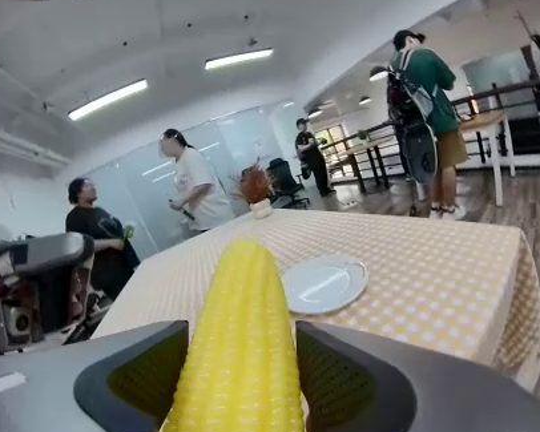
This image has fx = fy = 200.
Between the point at column 100, row 330 and the point at column 210, row 129, the one lying at greater depth is the point at column 210, row 129.
When the point at column 141, row 185 and the point at column 238, row 210 are compared by distance to the camera, the closer is the point at column 141, row 185.
The distance of the point at column 150, row 238 from the point at column 238, row 210 is about 6 feet.
